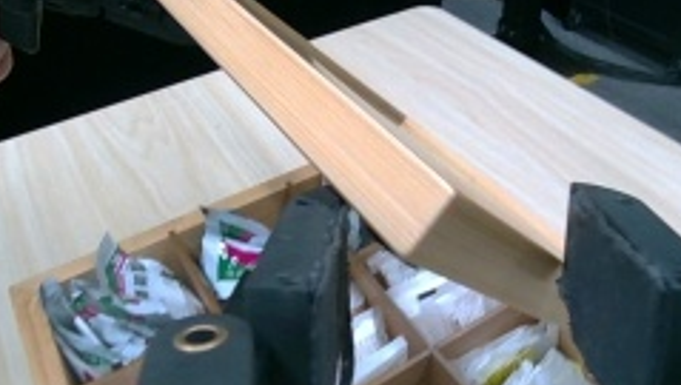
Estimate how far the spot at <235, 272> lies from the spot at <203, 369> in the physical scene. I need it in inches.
10.6 in
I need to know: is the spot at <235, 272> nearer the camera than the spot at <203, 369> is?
no
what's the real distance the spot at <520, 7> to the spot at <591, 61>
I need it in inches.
11.1 in
